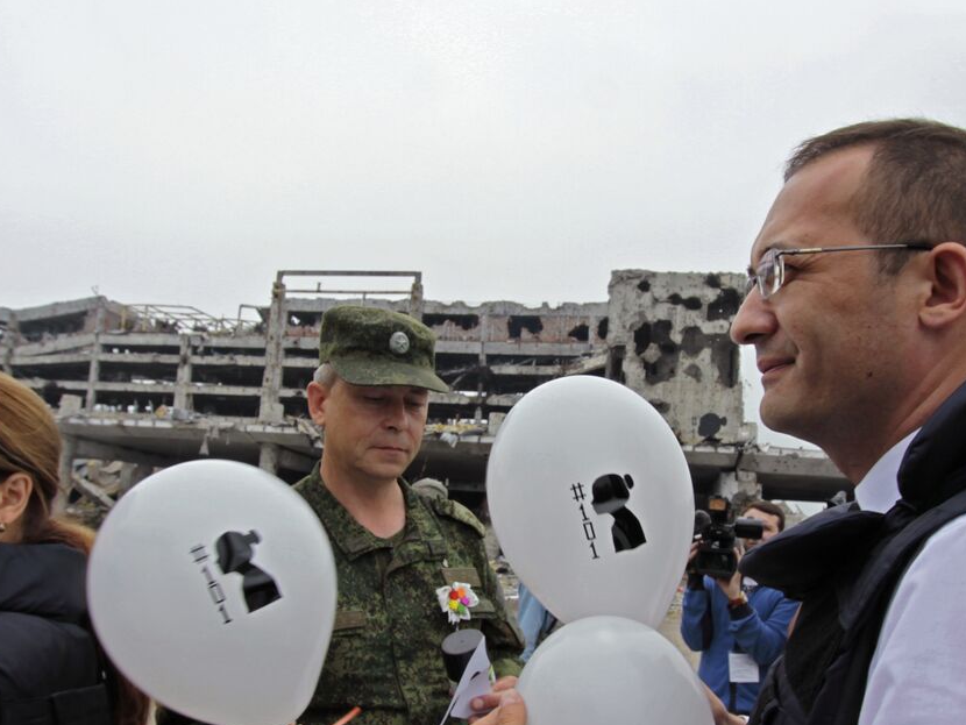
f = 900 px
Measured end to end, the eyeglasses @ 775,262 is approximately 16.9 centimetres.
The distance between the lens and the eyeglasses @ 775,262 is 80.9 centimetres.
